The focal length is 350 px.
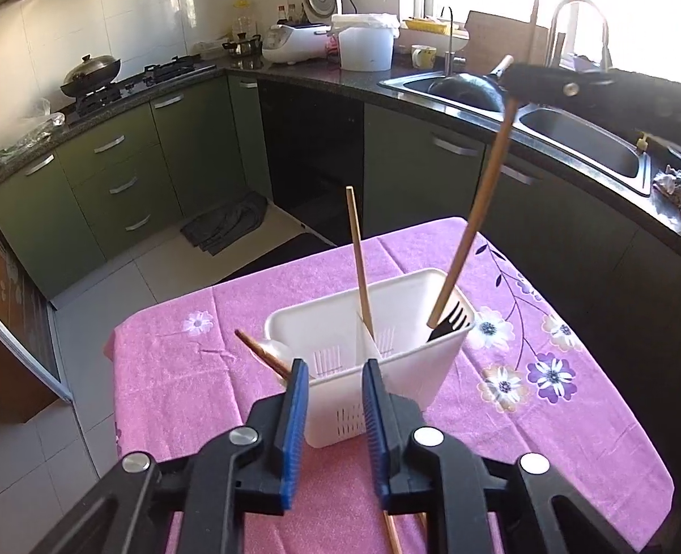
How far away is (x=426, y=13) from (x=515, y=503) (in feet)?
5.779

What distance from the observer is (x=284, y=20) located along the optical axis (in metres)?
1.443

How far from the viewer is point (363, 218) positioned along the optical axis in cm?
127.4

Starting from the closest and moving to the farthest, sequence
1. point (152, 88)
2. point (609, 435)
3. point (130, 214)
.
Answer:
point (609, 435), point (152, 88), point (130, 214)

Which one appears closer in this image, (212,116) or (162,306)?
(162,306)

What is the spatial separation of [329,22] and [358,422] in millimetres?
1593

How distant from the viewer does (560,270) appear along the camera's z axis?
73.7cm

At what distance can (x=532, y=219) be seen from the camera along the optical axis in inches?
29.03

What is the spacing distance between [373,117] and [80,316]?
1.560m

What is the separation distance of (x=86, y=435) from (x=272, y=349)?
4.180ft

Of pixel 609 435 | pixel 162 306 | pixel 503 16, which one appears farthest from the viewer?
pixel 503 16

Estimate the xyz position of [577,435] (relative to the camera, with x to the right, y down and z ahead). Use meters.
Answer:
(0.277, 0.181, 0.304)

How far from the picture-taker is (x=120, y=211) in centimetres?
141.2

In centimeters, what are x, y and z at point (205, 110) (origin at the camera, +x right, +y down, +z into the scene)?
(-64.5, -80.7, 145.3)

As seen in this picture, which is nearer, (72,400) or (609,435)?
(609,435)

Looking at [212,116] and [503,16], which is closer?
[503,16]

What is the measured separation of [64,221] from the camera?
3.951ft

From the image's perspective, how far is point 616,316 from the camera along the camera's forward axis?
64.8 cm

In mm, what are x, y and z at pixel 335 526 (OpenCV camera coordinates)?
(-3, 231, 263)

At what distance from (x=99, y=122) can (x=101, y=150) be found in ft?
0.426

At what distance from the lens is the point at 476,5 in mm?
1055

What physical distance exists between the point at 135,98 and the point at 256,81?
0.542m

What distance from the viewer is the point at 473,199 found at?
2.811 ft
